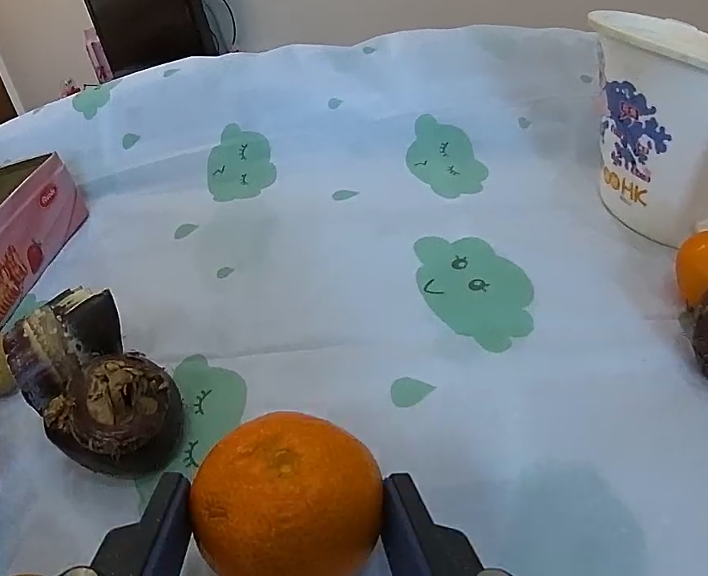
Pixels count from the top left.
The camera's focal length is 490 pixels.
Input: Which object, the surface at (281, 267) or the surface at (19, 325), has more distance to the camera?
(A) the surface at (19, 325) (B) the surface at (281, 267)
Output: B
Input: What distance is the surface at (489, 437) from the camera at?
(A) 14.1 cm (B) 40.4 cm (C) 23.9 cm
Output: A
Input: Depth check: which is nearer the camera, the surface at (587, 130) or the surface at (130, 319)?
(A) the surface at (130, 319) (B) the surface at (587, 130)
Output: A
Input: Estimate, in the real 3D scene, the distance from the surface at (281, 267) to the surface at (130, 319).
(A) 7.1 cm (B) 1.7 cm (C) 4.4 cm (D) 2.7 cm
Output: A
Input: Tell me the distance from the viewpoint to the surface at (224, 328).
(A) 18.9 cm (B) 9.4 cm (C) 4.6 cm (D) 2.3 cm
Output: A
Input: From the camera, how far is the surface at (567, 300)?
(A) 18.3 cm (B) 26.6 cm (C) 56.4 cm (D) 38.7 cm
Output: A
